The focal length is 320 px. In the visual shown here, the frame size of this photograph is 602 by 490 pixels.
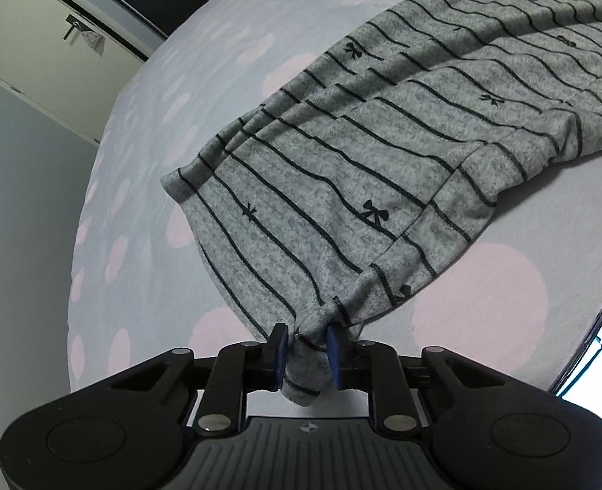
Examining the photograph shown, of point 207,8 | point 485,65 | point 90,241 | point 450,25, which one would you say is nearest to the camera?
point 485,65

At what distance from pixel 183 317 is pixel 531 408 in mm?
208

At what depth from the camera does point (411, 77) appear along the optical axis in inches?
6.98

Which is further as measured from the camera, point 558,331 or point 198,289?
point 198,289

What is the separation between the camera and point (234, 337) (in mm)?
173

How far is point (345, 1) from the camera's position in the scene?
28.2 cm

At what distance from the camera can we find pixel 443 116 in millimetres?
151

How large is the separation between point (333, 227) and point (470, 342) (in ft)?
0.295

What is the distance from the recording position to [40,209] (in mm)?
1277

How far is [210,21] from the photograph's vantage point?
0.644m

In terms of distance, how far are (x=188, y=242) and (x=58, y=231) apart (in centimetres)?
165.4

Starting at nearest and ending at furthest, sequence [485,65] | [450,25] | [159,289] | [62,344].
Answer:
[485,65], [450,25], [159,289], [62,344]

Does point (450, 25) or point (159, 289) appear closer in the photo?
point (450, 25)

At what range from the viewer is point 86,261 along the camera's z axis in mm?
398

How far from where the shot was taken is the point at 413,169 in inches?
5.87

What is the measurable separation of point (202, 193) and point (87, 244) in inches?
12.50

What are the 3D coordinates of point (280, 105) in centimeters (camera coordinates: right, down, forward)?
(-1.6, -11.0, 23.1)

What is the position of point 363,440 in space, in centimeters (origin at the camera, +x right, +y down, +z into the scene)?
(1.2, 3.9, 5.3)

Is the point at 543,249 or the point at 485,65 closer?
the point at 543,249

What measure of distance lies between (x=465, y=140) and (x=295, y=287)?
11.8 cm

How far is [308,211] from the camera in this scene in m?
0.179

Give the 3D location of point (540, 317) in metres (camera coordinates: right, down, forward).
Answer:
(0.093, 0.027, 0.094)

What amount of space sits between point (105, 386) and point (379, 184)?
5.81 inches
